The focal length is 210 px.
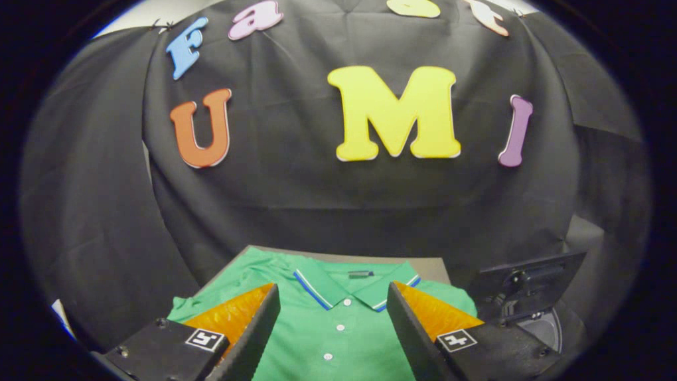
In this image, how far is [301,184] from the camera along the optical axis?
65.0cm

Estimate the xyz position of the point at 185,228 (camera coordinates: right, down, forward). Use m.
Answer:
(-0.681, 0.178, 0.756)

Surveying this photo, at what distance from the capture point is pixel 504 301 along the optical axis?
0.978 ft

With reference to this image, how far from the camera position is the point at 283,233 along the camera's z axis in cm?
72.8

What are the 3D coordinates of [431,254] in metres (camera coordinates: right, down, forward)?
(0.352, 0.271, 0.715)

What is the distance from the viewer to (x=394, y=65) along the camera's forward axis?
0.483 metres

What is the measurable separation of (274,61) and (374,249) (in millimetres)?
794

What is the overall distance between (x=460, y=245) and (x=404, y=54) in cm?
77.4

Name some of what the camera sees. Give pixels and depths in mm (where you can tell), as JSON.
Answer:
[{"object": "green polo shirt", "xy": [332, 354], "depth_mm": 147}, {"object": "washing machine", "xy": [534, 316]}]

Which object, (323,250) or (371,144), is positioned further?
(323,250)

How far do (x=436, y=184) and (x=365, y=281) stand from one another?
459 mm

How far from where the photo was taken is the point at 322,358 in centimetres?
14.2

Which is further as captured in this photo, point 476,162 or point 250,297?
point 476,162

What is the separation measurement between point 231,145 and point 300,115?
25.9 centimetres

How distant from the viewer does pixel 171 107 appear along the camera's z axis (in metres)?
0.582

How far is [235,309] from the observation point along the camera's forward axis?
92 millimetres

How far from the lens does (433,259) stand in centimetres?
32.2

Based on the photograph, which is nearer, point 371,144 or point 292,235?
point 371,144
